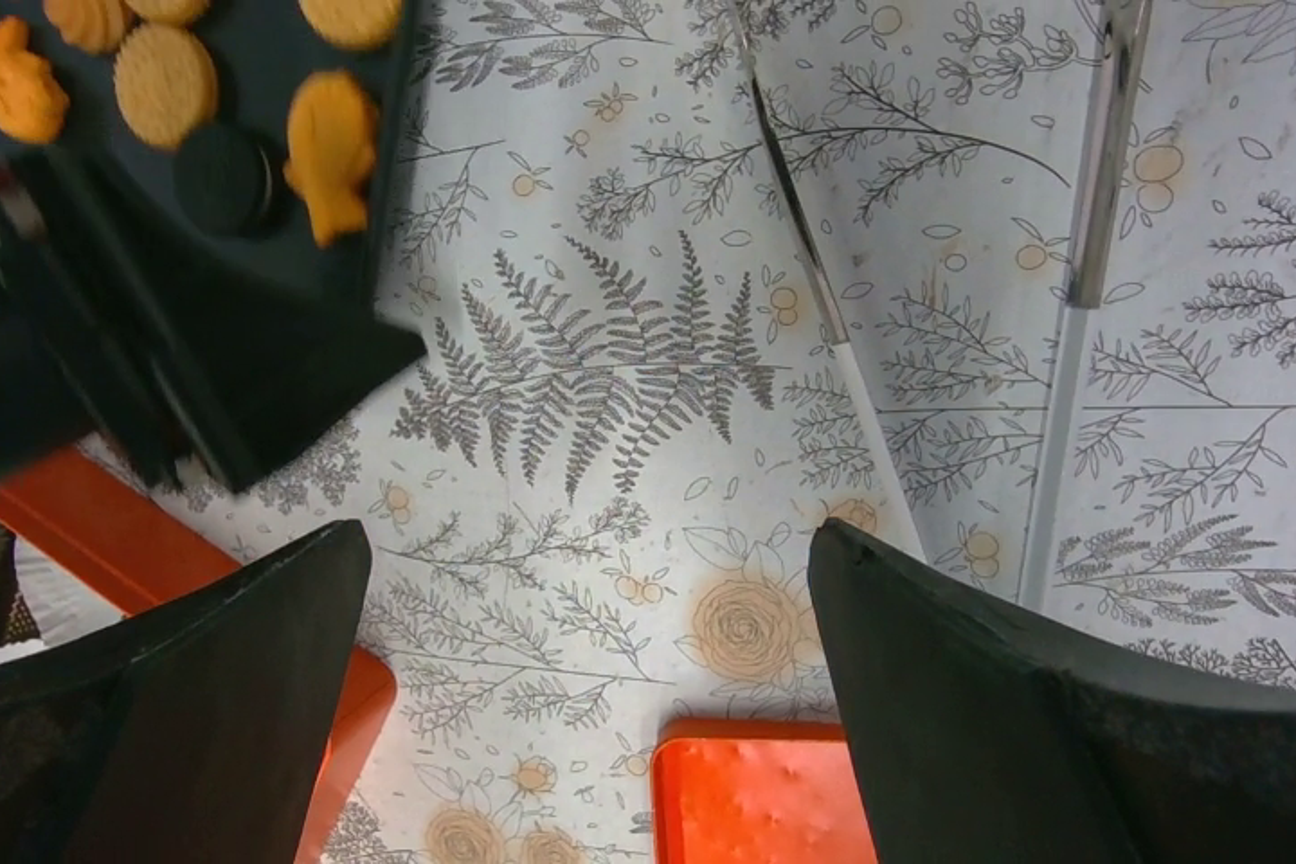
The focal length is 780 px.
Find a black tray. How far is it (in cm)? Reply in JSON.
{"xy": [265, 45], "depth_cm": 31.8}
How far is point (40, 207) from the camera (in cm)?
19.4
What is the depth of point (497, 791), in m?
0.343
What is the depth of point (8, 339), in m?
0.205
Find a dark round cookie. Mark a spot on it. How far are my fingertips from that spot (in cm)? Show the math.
Where the fingertips would meet: pixel (584, 537), depth ≈ 14.9 cm
Dark round cookie: pixel (224, 166), depth ≈ 32.4 cm
Forward = object depth - fingertip depth = 32.4 - 14.9 = 17.5 cm
Right of the fingertips ≈ -15.2 cm
Down from the fingertips ≈ -13.3 cm
Distance = √(forward² + right² + down²) = √(17.5² + (-15.2)² + (-13.3)²) = 26.7 cm
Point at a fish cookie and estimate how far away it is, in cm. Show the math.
Location: (335, 116)
Edge pixels: (326, 245), (334, 73)
Apparent span = √((334 - 326)² + (245 - 73)²) = 172 px
Actual span ≈ 6.6 cm
Distance from the camera = focal length · actual span / apparent span = 780 · 6.6 / 172 = 29.9 cm
